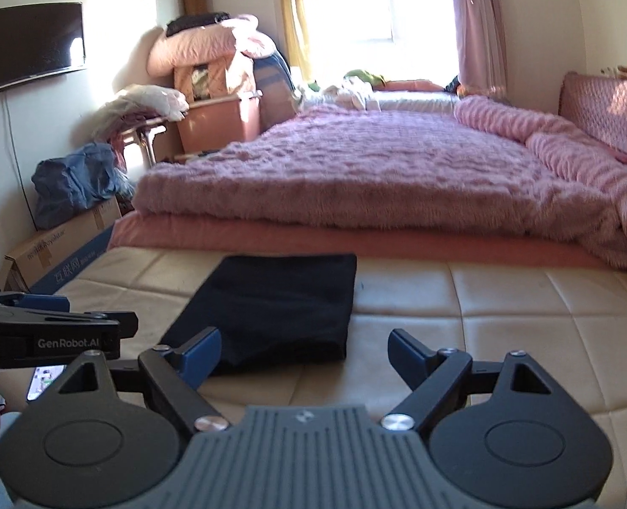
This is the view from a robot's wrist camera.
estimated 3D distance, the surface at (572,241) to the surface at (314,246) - 54 cm.
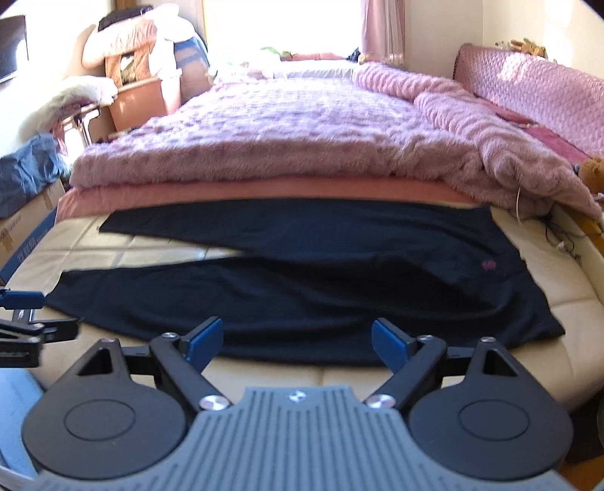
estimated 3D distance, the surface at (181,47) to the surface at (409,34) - 179 cm.
